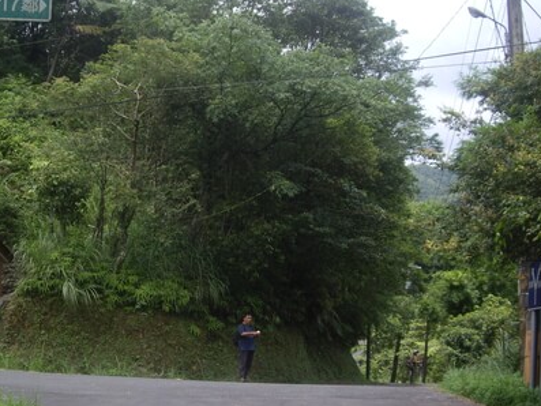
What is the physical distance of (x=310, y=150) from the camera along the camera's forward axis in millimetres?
25344

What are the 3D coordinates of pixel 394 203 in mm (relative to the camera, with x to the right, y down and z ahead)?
(4188, 32, 28637)

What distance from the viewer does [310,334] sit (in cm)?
2985

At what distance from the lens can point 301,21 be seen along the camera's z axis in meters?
35.1

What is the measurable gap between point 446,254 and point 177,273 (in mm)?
11343

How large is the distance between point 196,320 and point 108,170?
16.5ft

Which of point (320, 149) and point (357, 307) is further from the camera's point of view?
point (357, 307)

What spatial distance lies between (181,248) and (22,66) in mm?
19909

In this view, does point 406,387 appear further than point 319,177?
No

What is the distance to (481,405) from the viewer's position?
48.7 ft

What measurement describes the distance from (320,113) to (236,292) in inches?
235

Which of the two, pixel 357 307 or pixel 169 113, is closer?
pixel 169 113

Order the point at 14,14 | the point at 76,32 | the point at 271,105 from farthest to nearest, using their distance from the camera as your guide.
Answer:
the point at 76,32
the point at 271,105
the point at 14,14

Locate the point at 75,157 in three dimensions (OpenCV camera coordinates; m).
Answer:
(-5.35, -1.26, 22.61)

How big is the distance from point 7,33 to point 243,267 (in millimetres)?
21359

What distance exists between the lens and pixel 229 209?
959 inches

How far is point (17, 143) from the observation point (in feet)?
99.7

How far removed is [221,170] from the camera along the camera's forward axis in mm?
24922

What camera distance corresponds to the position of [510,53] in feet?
55.5

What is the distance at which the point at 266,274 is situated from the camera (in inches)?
1036

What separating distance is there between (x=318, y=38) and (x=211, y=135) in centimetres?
1263

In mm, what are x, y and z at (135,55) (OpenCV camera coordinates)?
(-3697, -4050, 22765)

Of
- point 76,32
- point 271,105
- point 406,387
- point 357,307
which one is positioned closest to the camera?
point 406,387
